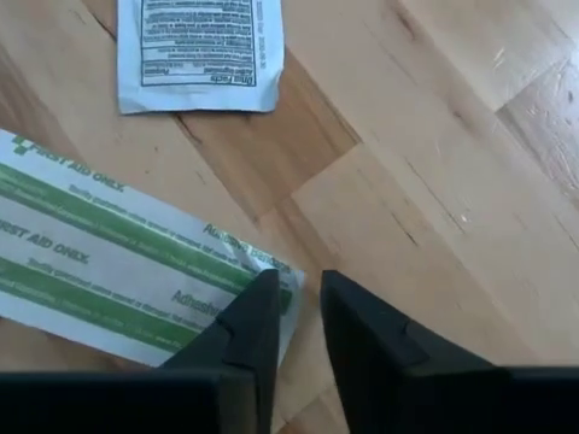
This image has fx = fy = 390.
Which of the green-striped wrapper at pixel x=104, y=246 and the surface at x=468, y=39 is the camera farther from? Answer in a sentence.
Ranking the green-striped wrapper at pixel x=104, y=246 and the surface at x=468, y=39 by depth, the farther comes out as the surface at x=468, y=39.
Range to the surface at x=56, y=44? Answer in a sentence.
The photo places the surface at x=56, y=44 at a depth of 11.3 cm.
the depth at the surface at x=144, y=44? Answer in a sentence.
From the viewpoint of this photo, the surface at x=144, y=44 is 11.7 cm away.
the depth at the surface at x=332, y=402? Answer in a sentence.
The camera sees the surface at x=332, y=402 at a depth of 11.0 cm.
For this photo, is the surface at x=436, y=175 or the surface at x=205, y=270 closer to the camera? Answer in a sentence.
Between the surface at x=436, y=175 and the surface at x=205, y=270, the one that comes first in depth is the surface at x=205, y=270.
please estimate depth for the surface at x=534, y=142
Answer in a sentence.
The distance between the lens and the surface at x=534, y=142 is 13.7 cm.
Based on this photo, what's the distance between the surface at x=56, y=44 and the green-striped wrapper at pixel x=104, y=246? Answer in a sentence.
From the surface at x=56, y=44 to the green-striped wrapper at pixel x=104, y=246 it is 6.4 cm.
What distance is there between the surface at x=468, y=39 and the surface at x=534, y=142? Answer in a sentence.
As the crow flies, the surface at x=468, y=39 to the surface at x=534, y=142 is 4.3 cm.
